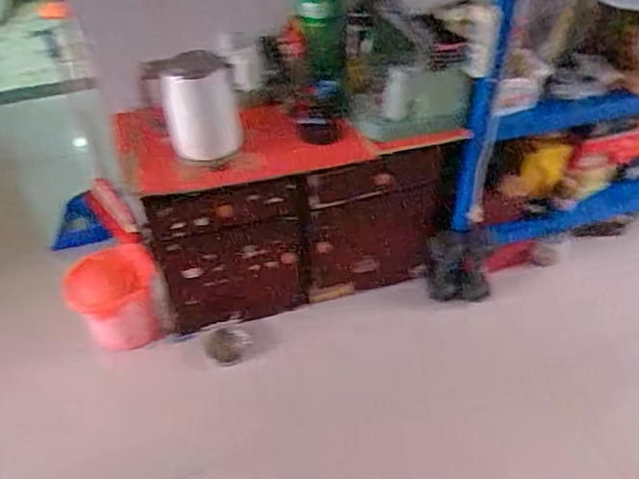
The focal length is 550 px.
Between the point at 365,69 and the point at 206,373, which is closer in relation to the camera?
the point at 365,69

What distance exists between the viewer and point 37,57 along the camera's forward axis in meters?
2.042

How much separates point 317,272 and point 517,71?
2.452 ft

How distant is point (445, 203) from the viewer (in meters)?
1.598

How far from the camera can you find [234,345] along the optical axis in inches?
62.94

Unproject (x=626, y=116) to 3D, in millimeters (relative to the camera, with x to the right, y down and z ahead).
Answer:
(877, -351, 1571)

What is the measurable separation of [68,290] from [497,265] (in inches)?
50.08

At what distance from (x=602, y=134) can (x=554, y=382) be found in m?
0.818

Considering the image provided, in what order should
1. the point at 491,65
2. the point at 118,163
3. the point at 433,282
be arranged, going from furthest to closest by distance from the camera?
the point at 433,282 → the point at 118,163 → the point at 491,65

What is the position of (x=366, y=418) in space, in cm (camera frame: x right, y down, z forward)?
(15.1, 58.2, 178.0)

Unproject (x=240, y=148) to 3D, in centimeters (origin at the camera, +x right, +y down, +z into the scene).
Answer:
(-18.6, -21.4, 129.0)

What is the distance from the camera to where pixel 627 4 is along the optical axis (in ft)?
4.371

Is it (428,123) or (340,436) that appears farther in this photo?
(340,436)

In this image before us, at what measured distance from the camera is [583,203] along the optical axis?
1.768 metres

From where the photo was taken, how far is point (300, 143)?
1348 millimetres

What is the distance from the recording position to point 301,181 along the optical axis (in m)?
1.358

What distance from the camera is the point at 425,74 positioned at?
134.9 cm

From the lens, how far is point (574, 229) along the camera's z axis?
1.795m

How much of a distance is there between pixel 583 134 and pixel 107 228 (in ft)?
4.963

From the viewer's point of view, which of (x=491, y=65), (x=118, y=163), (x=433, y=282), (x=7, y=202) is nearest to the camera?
(x=491, y=65)

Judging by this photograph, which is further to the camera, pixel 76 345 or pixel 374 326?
pixel 374 326

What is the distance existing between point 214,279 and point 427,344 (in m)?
0.722

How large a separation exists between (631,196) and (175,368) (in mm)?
1542
